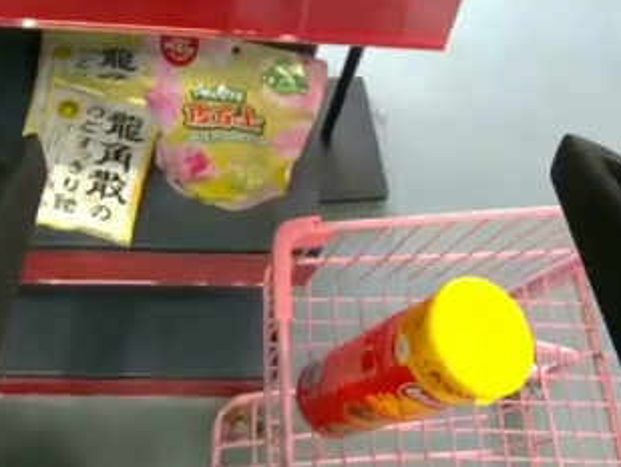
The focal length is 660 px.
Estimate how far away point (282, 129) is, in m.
0.628
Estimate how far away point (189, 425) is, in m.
1.111
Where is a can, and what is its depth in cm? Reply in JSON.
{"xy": [441, 359], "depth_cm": 36.4}
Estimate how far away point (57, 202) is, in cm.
69.6
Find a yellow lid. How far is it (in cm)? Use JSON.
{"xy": [477, 325], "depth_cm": 37.6}
